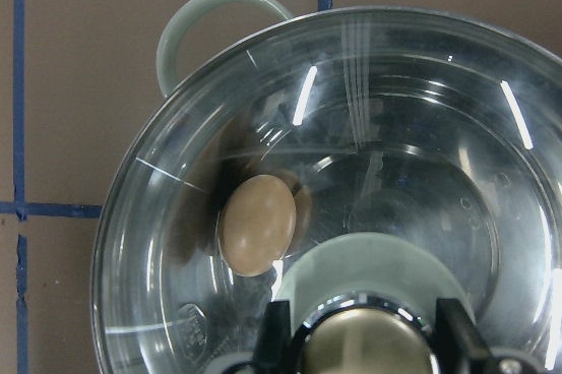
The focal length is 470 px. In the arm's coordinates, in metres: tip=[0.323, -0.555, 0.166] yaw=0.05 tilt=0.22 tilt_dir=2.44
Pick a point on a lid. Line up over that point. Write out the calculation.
Lid: pixel (312, 100)
Going straight down, the gripper lands at: (362, 325)
Offset right in the image ≈ -0.030 m
Offset up in the image ≈ 0.089 m
Image right, in the arm's axes = (cos(yaw), sin(yaw)) = (cos(0.05), sin(0.05)) = (0.999, 0.050)
Image up, in the arm's axes = (-sin(yaw), cos(yaw)) = (-0.050, 0.999)
Move = offset right · image right + offset up · image up = -0.030 · (0.999, 0.050) + 0.089 · (-0.050, 0.999) = (-0.034, 0.087) m
New position = tip + move = (0.323, -0.555) + (-0.034, 0.087) = (0.289, -0.468) m
Length of the move = √((-0.034)² + 0.087²) = 0.093 m
Lined up before the move (within 0.02 m)? 0.093 ≥ 0.02, so no
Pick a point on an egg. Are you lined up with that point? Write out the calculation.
Egg: pixel (258, 216)
Going straight down, the gripper lands at: (362, 325)
Offset right in the image ≈ -0.066 m
Offset up in the image ≈ 0.028 m
Image right, in the arm's axes = (cos(yaw), sin(yaw)) = (cos(0.05), sin(0.05)) = (0.999, 0.050)
Image up, in the arm's axes = (-sin(yaw), cos(yaw)) = (-0.050, 0.999)
Move = offset right · image right + offset up · image up = -0.066 · (0.999, 0.050) + 0.028 · (-0.050, 0.999) = (-0.067, 0.025) m
New position = tip + move = (0.323, -0.555) + (-0.067, 0.025) = (0.256, -0.530) m
Length of the move = √((-0.067)² + 0.025²) = 0.072 m
Lined up (within 0.02 m)? 0.072 ≥ 0.02, so no
